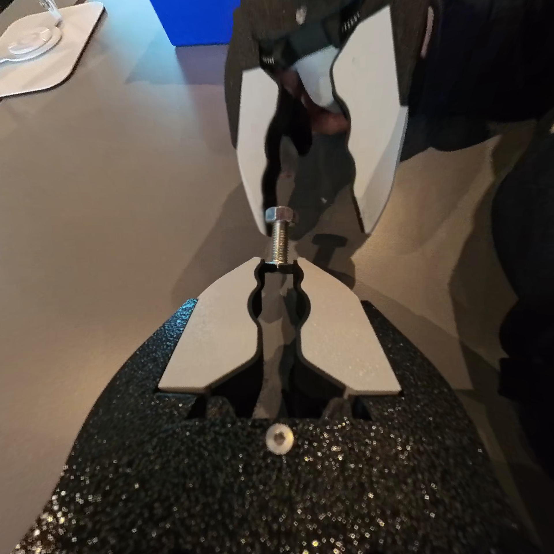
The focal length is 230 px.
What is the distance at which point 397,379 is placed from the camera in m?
0.066

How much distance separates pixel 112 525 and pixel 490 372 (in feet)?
0.549

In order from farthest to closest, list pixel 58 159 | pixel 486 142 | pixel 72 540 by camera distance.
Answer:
pixel 58 159, pixel 486 142, pixel 72 540

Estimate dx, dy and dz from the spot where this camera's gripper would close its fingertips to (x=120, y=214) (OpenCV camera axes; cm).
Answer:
(-13.7, -4.5, 5.9)

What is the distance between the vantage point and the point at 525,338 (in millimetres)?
122

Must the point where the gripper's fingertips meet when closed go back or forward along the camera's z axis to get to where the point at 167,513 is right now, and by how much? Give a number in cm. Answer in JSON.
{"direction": "back", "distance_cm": 10.4}

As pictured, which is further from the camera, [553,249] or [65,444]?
[65,444]

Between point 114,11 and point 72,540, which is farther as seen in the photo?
point 114,11

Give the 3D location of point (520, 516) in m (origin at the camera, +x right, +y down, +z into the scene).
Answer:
(0.108, 0.106, 0.103)

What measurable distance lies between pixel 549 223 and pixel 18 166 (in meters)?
0.427

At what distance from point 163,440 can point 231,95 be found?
171mm

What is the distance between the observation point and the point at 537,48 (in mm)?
150

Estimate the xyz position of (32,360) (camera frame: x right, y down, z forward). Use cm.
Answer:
(-16.9, 5.8, 16.0)

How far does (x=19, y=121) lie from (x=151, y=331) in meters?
0.336

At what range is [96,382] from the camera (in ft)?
0.491

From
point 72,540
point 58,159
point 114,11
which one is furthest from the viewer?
point 114,11

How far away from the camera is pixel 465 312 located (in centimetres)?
13.9

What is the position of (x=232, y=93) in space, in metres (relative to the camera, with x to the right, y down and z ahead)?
(-0.027, -0.110, 0.140)

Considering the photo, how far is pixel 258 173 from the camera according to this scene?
5.52 inches

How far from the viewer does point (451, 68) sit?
0.535 feet

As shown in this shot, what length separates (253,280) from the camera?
10.7 cm

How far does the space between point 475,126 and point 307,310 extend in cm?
22.5

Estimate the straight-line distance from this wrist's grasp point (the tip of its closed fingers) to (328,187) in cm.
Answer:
8.6

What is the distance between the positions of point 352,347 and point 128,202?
0.730ft

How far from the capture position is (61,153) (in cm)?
24.5

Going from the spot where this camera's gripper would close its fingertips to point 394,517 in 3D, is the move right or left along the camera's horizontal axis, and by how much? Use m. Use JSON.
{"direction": "right", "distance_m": 0.020}

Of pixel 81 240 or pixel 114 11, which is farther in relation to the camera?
pixel 114 11
